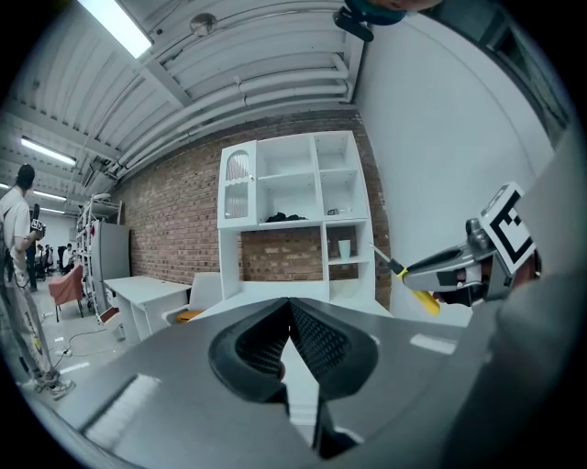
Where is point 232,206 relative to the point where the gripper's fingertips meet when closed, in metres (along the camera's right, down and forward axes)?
(-0.429, -0.240, 0.804)

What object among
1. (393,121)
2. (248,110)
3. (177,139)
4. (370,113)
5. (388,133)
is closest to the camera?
(393,121)

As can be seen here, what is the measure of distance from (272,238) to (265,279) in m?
0.37

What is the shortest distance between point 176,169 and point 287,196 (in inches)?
64.95

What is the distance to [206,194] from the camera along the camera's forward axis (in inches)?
52.41

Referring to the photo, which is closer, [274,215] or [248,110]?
[274,215]

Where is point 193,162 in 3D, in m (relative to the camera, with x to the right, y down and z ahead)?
(-1.237, -0.887, 1.409)

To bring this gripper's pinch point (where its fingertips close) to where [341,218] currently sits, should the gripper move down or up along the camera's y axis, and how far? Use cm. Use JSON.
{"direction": "up", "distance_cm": 14.3}

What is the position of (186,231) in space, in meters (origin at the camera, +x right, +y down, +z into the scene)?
(-1.190, -0.020, 1.333)

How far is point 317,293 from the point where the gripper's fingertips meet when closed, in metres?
0.97

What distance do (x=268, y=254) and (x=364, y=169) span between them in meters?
1.20

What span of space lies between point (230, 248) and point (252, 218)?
0.36 m

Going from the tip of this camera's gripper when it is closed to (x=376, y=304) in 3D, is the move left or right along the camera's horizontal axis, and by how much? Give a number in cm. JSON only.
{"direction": "right", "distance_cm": 47.0}

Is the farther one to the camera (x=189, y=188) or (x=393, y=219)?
(x=189, y=188)

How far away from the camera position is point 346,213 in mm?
843

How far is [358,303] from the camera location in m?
0.71

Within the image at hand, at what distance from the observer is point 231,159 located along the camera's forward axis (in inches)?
37.40

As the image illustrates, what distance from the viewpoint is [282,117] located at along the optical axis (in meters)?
1.32

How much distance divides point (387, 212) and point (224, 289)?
4.860 feet

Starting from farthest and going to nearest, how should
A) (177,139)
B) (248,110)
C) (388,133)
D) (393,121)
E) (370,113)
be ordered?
(177,139)
(248,110)
(370,113)
(388,133)
(393,121)

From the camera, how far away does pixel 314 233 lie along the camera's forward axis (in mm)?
1159

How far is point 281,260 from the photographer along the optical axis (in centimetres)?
117.6

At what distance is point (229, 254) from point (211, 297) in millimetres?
524

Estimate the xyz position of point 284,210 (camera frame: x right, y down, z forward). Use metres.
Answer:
(-0.066, -0.189, 1.123)

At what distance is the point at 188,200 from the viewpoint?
4.474 ft

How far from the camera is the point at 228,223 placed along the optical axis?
0.90 metres

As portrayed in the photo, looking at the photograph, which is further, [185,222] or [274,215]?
[185,222]
